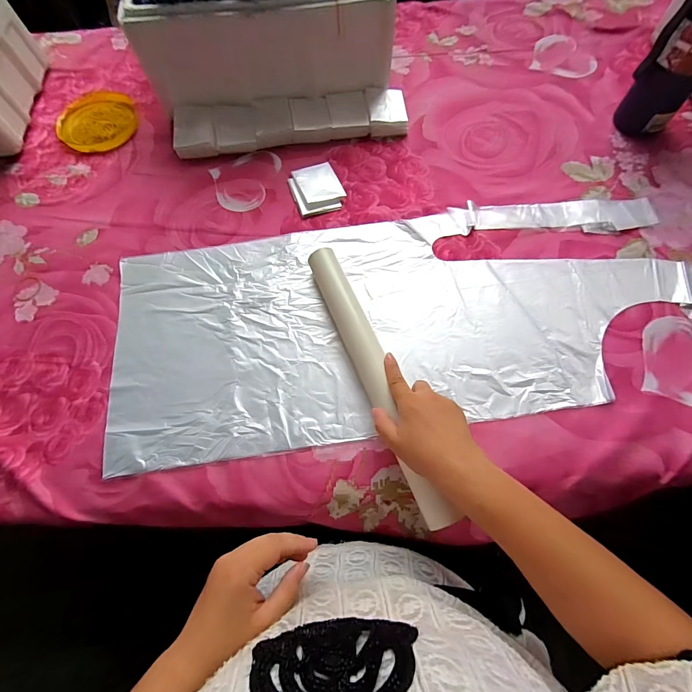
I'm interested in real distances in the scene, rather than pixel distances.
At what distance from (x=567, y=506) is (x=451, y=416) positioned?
0.721ft

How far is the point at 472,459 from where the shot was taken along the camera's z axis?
319mm

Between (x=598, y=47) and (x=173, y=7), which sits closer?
(x=173, y=7)

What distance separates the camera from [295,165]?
1.897 feet

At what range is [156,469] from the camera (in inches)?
16.33

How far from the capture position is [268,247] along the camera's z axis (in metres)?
0.524

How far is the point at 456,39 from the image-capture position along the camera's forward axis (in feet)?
2.236

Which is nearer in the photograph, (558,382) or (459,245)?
(558,382)

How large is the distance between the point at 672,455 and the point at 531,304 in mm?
226

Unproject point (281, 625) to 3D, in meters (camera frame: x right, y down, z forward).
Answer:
(-0.050, 0.217, 0.277)

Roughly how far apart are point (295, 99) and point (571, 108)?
463 millimetres

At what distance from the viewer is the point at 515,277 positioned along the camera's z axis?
0.484 m

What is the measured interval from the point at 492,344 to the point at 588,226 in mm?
241

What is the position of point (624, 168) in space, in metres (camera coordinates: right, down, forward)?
(0.429, -0.273, 0.548)

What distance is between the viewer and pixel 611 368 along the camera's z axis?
432mm

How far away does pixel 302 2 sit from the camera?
48.9 centimetres

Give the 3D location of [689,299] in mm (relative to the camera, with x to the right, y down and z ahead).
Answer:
(439, -60, 455)

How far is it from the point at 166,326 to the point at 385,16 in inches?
21.52

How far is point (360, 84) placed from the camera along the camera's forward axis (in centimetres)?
59.4

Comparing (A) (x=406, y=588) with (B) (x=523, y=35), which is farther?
(B) (x=523, y=35)

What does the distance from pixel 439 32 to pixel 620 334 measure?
0.657 metres

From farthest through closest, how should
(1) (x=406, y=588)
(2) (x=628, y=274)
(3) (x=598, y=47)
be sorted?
(3) (x=598, y=47)
(2) (x=628, y=274)
(1) (x=406, y=588)

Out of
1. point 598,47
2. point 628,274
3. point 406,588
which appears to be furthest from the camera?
point 598,47
